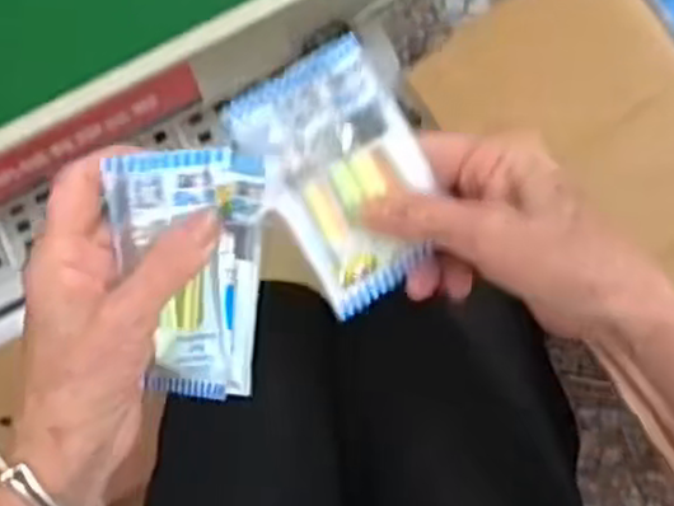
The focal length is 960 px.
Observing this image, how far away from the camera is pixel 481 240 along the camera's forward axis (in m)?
0.379

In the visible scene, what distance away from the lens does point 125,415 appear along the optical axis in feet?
1.251

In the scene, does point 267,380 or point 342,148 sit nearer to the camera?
point 342,148

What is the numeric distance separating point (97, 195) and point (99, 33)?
1.363 feet

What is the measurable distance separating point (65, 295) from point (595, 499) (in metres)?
0.648

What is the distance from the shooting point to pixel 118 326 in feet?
1.208

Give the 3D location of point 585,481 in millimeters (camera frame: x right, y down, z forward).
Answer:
(228, 209, 889)

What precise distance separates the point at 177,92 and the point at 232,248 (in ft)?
0.599

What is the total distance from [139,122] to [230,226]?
7.13 inches

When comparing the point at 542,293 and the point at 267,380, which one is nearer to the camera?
the point at 542,293

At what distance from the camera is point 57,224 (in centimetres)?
38.5

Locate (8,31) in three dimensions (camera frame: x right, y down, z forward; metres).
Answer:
(-0.261, -0.177, 0.759)

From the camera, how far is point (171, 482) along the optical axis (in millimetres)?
530

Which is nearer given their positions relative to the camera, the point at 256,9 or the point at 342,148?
the point at 342,148

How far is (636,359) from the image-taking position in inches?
14.92

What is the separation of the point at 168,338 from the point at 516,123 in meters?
0.242

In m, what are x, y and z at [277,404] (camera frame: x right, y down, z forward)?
(-0.032, 0.081, 0.512)

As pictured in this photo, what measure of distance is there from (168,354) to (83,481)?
6.1 cm

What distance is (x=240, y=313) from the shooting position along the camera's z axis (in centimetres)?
39.4

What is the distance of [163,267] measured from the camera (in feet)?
1.248

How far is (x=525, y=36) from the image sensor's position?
0.529 meters
